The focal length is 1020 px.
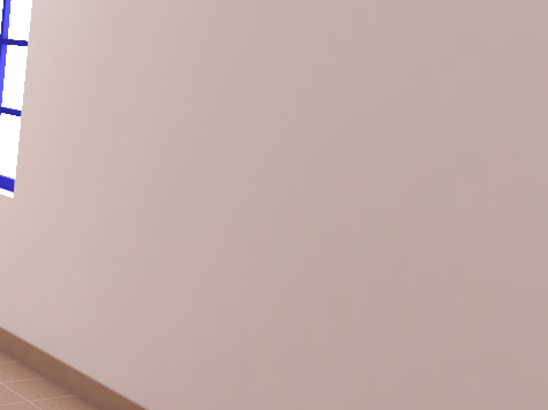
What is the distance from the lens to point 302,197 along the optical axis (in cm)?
328

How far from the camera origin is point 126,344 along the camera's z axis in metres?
3.98

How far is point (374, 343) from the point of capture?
3075 mm

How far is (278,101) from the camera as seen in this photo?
132 inches

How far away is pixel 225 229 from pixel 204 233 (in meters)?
0.11

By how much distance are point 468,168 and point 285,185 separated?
70 centimetres

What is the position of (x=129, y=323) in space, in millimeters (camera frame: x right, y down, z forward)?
(-560, 459, 3961)

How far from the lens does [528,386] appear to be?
2.71m

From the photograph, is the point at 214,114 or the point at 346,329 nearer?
the point at 346,329

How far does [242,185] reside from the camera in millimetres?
3488

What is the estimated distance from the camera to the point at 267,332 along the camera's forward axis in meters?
3.40

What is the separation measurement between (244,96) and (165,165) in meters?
0.49

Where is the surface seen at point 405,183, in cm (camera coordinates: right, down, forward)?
(37, -6, 299)

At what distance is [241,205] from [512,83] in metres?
1.10

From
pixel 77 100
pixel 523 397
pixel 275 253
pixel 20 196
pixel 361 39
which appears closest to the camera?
pixel 523 397

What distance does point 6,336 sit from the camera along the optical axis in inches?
183

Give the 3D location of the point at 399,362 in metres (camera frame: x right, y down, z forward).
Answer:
(0.35, 0.45, 3.01)

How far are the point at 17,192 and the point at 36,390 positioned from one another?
0.94 m

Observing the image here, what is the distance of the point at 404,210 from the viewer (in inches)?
118

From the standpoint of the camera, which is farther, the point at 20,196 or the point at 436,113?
the point at 20,196

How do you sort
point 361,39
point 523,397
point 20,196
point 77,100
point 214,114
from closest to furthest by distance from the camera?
point 523,397 → point 361,39 → point 214,114 → point 77,100 → point 20,196

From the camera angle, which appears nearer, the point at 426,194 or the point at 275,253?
the point at 426,194

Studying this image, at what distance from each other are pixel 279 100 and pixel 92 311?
134cm
